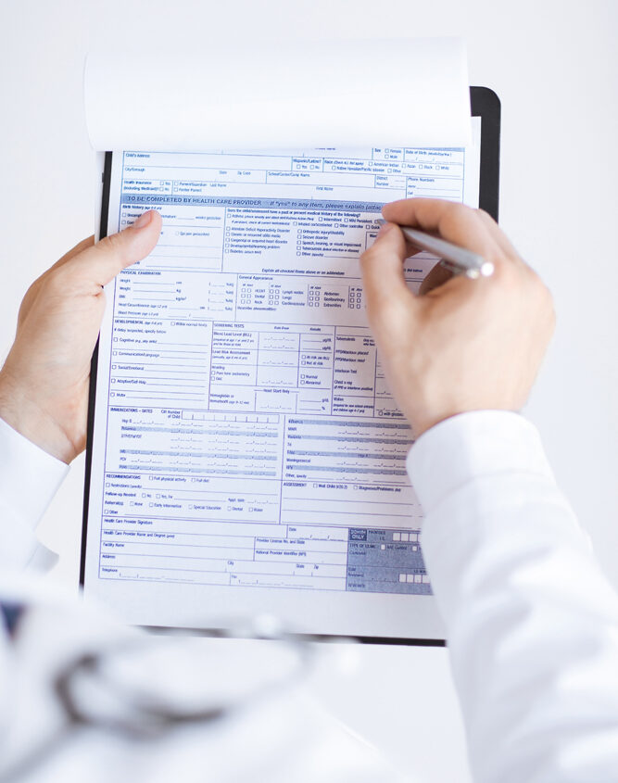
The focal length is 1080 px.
Is the spot at pixel [234, 338] in excess of 100 cm from the lens? Answer yes or no.
Answer:
No.
Is the black clipboard at [487, 203] in excess of 40 cm from the lens? Answer yes or no.
Answer:
Yes.
Is the pen at [449, 254] in excess of 100 cm from the lens? Answer yes or no.
Answer:
No.
Is the spot at pixel [141, 407] in excess of 34 cm from the lens? Answer yes or no.
Answer:
Yes.
Is the medical form at [258, 394] in excess of 30 cm from the lens? Answer yes or no.
Answer:
Yes.
Is the spot at pixel [429, 156] in excess of 120 cm from the lens? Answer yes or no.
Answer:
No.
What's the range from the camera to the spot at pixel [396, 101]?
Answer:
About 59.3 cm.
